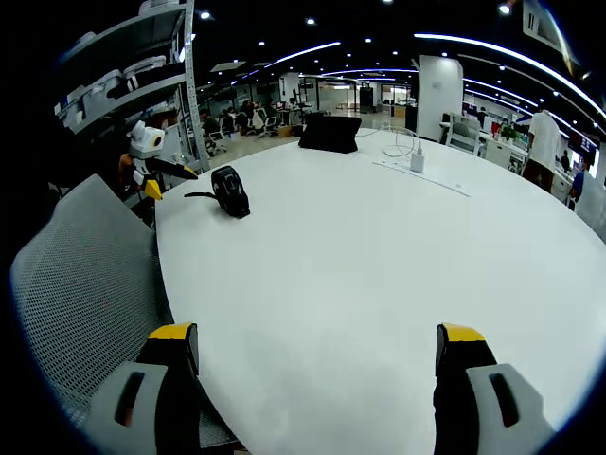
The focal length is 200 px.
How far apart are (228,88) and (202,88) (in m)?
0.87

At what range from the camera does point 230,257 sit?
275mm

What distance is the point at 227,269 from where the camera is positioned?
255mm

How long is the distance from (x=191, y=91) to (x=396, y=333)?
1.27 metres

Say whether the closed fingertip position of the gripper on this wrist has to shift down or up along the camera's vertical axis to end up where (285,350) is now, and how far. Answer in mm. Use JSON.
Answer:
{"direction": "down", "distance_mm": 48}

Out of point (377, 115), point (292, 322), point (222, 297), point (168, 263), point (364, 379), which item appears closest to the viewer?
point (364, 379)

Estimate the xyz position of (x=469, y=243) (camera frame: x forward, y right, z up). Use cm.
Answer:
(25.2, 25.6, -1.6)

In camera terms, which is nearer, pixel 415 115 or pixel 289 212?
pixel 289 212

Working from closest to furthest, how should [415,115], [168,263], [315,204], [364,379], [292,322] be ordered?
[364,379], [292,322], [168,263], [315,204], [415,115]

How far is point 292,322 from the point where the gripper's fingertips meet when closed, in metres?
0.07

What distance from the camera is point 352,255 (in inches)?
10.21

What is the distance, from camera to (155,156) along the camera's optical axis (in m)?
0.34

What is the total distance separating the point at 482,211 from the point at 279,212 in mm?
432

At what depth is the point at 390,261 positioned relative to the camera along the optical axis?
0.24 meters

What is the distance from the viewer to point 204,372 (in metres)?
0.14

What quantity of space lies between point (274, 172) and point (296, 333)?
0.45 meters

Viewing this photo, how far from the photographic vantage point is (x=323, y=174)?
0.49m

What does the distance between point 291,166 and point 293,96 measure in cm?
616.9

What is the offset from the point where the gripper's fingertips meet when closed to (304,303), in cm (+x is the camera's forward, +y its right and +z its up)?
(8.2, -1.1, -1.4)

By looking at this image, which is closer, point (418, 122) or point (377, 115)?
point (418, 122)

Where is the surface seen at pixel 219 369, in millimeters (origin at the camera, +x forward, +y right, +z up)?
(147, -88, -131)

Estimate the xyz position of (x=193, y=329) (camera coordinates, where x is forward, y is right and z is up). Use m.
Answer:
(0.095, -0.070, -0.057)

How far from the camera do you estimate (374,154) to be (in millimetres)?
623

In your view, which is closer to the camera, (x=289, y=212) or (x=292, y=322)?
(x=292, y=322)

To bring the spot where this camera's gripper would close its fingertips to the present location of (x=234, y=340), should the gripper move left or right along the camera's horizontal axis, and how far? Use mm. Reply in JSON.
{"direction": "left", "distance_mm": 82}

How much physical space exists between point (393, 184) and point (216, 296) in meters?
0.41

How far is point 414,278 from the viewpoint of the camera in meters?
0.22
